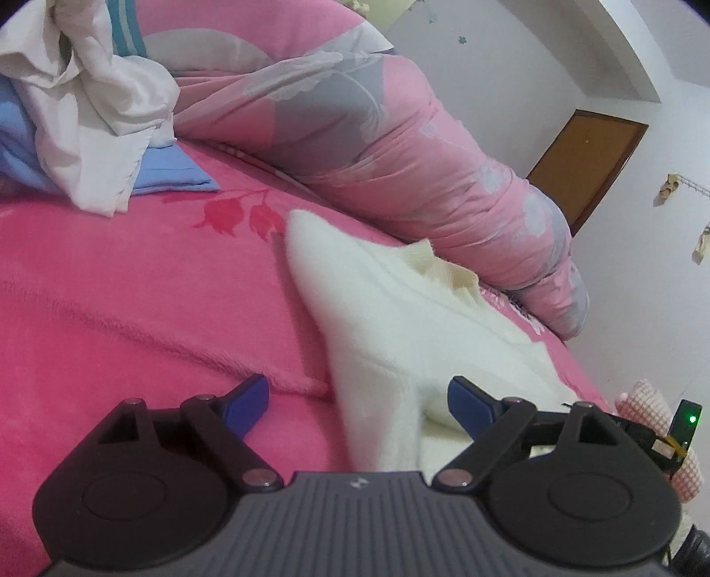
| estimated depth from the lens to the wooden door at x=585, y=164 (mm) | 1811 |
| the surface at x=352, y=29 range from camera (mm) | 324 |
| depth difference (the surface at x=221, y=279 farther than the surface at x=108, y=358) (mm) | 87 |
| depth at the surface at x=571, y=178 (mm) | 1916 |
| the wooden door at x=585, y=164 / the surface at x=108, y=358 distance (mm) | 2654 |
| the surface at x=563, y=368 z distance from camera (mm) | 602 |
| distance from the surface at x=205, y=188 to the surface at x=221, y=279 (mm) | 125 |
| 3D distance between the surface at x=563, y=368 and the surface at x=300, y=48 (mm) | 738 |
